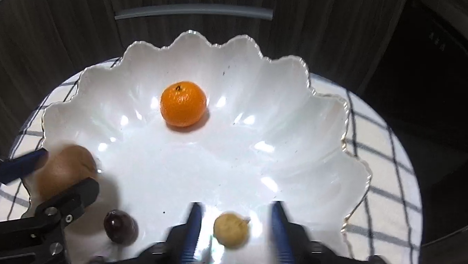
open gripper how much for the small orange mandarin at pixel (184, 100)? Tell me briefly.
roughly 4.5 centimeters
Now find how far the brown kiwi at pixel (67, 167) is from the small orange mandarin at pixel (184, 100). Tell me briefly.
About 12.0 centimeters, straight-line.
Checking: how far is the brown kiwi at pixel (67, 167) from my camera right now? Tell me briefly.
Somewhere near 11.1 centimeters.
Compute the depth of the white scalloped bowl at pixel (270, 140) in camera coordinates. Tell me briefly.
20.4 centimeters, roughly.
